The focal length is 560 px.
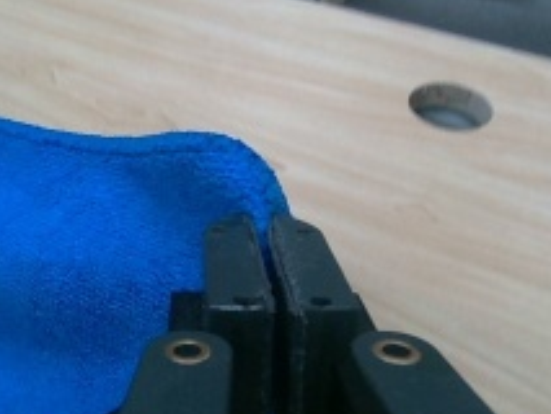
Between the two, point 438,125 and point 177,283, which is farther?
point 438,125

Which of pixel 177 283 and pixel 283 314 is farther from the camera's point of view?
pixel 177 283

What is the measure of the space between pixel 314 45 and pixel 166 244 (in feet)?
1.001

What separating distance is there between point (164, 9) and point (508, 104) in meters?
0.258

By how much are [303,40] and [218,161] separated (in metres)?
0.311

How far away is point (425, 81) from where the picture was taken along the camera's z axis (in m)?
0.380

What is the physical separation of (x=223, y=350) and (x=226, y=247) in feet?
0.094

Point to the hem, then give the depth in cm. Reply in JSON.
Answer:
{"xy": [249, 177], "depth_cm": 12.2}

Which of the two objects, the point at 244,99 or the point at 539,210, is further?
the point at 244,99

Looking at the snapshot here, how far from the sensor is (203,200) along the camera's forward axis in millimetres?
127

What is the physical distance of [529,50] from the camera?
1.534m

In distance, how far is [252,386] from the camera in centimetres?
7.7

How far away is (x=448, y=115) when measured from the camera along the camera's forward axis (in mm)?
361

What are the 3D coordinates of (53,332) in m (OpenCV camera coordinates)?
(-0.064, 0.036, 0.154)

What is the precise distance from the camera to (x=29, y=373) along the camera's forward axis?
161 mm

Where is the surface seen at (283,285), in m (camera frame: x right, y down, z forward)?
(0.001, 0.012, 0.087)

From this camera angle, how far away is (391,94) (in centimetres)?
36.9

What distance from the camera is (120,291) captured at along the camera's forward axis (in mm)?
139
